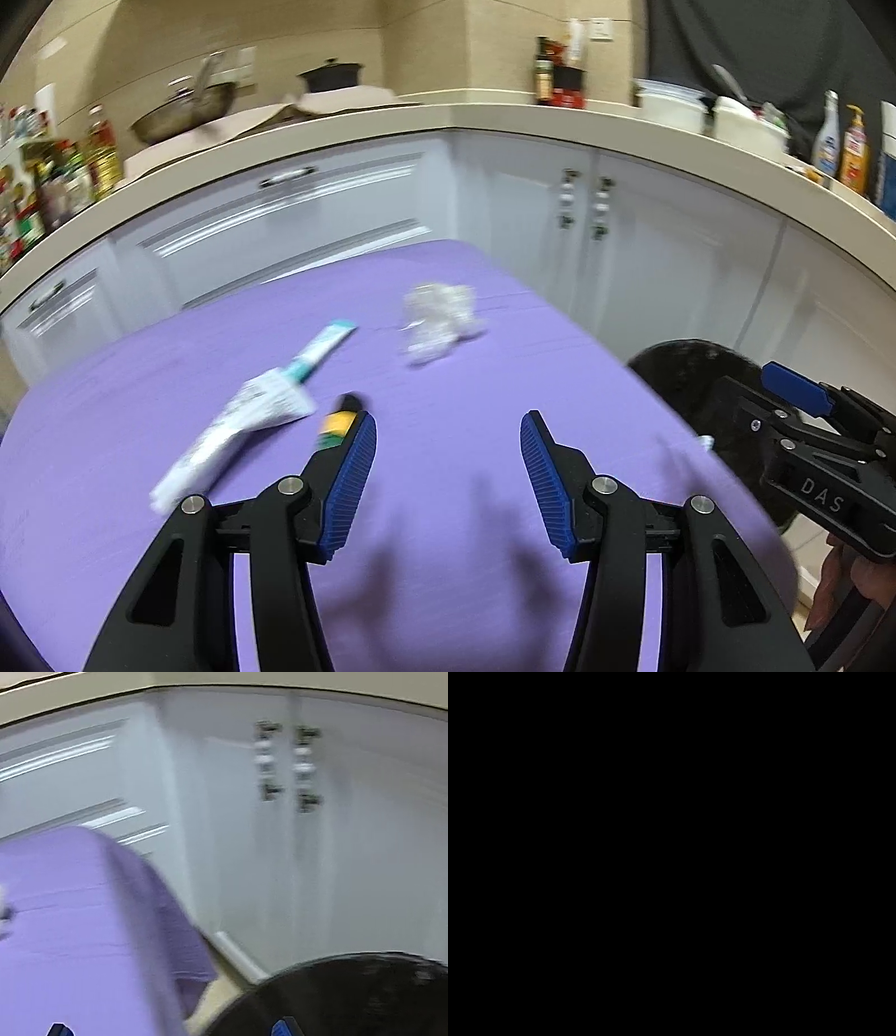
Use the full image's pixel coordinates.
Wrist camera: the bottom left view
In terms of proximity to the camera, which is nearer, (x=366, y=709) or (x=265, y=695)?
(x=366, y=709)

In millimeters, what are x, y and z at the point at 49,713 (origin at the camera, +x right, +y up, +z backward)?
(-324, 286, -721)

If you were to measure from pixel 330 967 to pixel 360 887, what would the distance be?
24.2 centimetres

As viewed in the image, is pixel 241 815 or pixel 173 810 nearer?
pixel 241 815

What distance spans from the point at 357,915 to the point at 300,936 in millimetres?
163

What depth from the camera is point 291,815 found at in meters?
0.62

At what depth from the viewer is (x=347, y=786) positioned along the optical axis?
0.50 metres

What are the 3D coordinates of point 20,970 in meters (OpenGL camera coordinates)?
(-0.126, -0.070, -0.226)

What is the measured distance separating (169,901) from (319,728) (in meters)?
0.30

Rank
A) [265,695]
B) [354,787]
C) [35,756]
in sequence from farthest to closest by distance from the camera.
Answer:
[35,756]
[265,695]
[354,787]

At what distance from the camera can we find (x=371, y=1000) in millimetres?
326

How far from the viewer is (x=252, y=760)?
64.9 cm

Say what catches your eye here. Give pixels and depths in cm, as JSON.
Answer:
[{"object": "black trash bin", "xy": [400, 1016], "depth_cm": 32.1}]

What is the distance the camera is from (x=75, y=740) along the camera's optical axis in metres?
0.77

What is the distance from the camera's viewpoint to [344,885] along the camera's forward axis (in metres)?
0.56

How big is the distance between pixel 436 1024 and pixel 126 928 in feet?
0.89

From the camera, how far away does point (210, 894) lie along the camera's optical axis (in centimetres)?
97.2

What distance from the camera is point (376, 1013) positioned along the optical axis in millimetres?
328
